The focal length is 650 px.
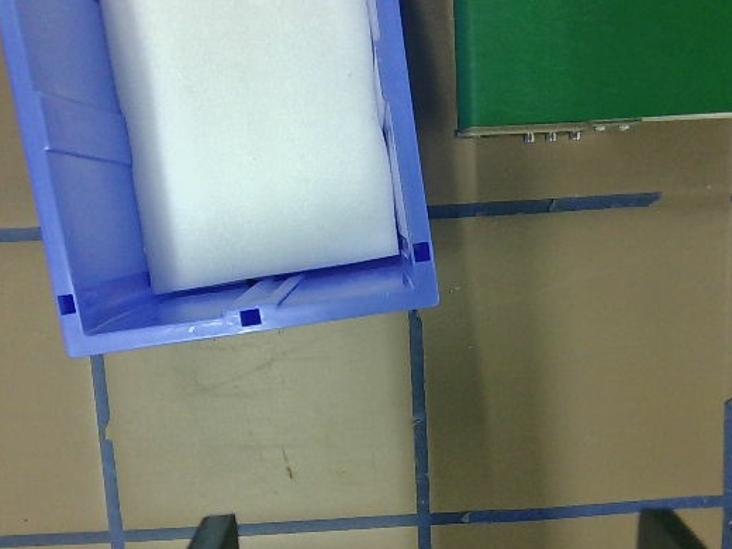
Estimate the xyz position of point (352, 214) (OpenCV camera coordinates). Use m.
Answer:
(-0.009, -0.041, 0.444)

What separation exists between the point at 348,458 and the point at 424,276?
0.22 metres

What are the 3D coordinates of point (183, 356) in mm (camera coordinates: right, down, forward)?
(-139, 63, 498)

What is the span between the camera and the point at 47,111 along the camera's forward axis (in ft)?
1.15

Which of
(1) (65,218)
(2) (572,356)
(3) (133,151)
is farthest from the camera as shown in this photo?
(2) (572,356)

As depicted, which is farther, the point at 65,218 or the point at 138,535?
the point at 138,535

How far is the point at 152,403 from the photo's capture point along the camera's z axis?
0.50 meters

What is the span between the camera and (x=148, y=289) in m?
0.45

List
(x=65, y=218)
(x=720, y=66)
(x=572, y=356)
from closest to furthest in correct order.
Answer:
(x=65, y=218) < (x=720, y=66) < (x=572, y=356)

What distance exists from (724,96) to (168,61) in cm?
35.1

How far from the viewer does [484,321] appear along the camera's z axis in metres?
0.49

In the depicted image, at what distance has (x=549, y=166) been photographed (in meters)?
0.47

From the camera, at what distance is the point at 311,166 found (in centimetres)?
44.0

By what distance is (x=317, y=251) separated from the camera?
447 millimetres

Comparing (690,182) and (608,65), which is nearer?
(608,65)

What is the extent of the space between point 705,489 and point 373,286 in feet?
1.09

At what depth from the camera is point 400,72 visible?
1.122 feet

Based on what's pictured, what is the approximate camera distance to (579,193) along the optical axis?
47.4cm

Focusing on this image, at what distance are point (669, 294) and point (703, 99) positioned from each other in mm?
152

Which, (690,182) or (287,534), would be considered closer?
(690,182)

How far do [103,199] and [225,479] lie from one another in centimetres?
23.9

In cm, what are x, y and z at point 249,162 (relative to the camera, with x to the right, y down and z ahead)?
(-7.7, -7.5, 44.0)

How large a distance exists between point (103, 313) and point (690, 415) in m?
0.43
